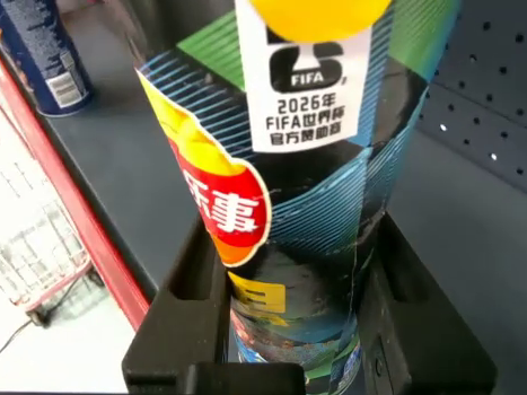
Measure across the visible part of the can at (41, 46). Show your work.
Physical size ≈ 5.9 cm
Edges: (12, 63), (66, 32)
Size in the image = sqrt((66 - 12)^2 + (63 - 32)^2) = 62 px
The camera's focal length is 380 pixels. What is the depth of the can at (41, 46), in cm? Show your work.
Distance = focal length * physical size / size in the image = 380 * 5.9 / 62 = 36.2 cm
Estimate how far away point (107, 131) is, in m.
0.394
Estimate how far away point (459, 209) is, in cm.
31.6
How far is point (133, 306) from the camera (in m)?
0.268
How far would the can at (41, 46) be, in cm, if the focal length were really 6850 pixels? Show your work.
Distance = focal length * physical size / size in the image = 6850 * 5.9 / 62 = 651.9 cm
